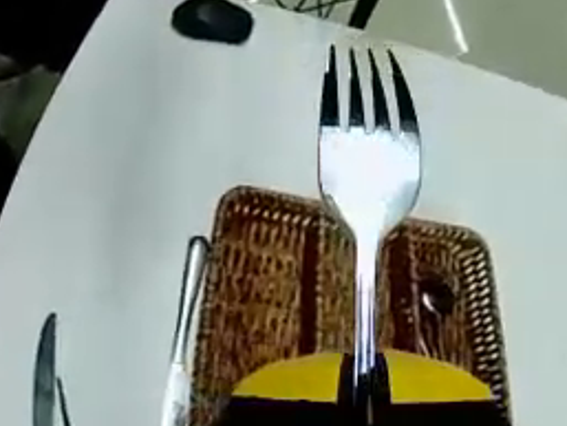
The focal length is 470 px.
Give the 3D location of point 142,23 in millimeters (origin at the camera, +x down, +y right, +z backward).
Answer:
(-224, -180, -519)

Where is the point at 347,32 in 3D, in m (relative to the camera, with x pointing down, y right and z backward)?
(-0.252, 0.086, -0.610)

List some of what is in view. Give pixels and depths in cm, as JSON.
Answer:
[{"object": "tray", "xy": [265, 281], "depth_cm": 40.3}, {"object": "silver fork", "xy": [369, 160], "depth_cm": 13.0}]

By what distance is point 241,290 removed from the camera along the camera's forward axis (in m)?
0.393

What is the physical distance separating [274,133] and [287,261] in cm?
14.7

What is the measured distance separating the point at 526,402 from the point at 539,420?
2.6cm

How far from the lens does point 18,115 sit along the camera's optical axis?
113.0cm

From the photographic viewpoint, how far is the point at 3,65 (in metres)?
0.748

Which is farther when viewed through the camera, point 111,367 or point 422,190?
point 422,190

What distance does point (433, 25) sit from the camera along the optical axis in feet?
7.281

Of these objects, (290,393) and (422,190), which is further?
(422,190)

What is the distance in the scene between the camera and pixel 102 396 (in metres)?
0.325

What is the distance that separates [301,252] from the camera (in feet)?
1.390

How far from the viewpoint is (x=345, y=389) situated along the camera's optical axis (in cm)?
9.6

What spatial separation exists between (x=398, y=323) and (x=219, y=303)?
15.7 cm

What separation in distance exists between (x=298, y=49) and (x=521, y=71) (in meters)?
2.176

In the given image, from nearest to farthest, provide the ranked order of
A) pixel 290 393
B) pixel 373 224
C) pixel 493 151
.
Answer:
pixel 290 393
pixel 373 224
pixel 493 151

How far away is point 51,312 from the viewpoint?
34.5 cm
